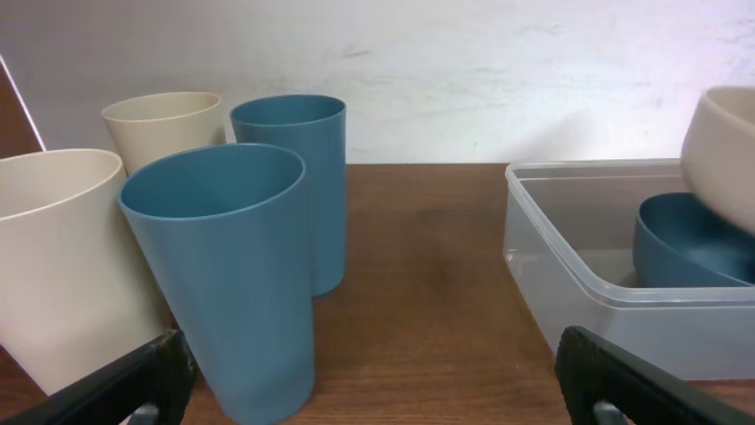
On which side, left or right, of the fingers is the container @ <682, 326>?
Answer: From what I can see, right.
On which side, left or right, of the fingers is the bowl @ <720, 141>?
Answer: From what I can see, right.
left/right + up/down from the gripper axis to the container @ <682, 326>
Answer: You'd move 187 mm to the right and 92 mm down.
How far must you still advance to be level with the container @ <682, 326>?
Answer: About 107 mm along the axis.
